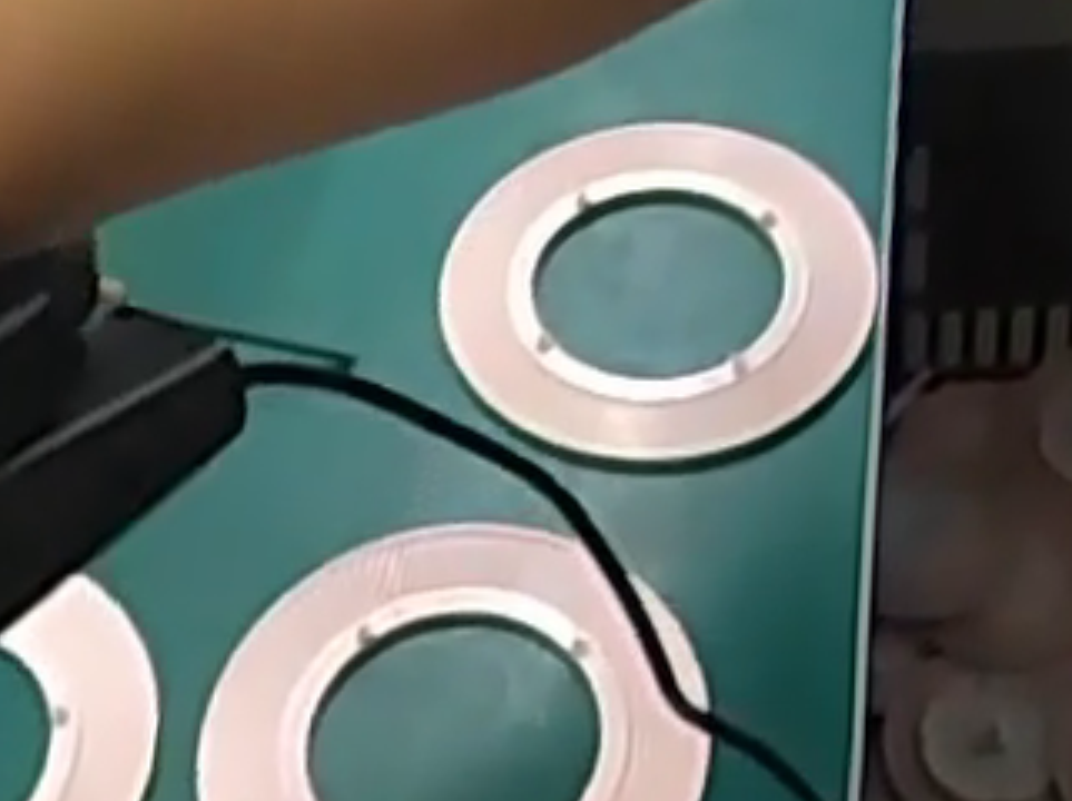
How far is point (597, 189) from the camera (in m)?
0.519
